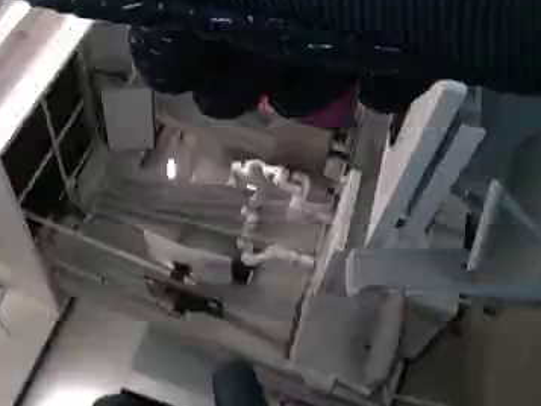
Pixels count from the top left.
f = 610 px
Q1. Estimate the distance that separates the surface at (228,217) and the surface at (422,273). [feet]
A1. Roughly 9.7 ft.

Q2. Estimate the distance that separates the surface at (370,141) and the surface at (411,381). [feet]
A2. Roughly 4.9 ft.

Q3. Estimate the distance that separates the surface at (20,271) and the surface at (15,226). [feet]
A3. Roughly 2.1 ft.

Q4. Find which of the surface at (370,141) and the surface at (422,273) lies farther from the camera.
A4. Farther: the surface at (370,141)

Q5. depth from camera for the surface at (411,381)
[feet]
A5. Somewhere near 12.6 ft.

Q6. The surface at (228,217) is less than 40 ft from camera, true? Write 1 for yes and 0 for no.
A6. 1

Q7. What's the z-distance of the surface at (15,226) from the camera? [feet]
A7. Maybe 12.0 ft.

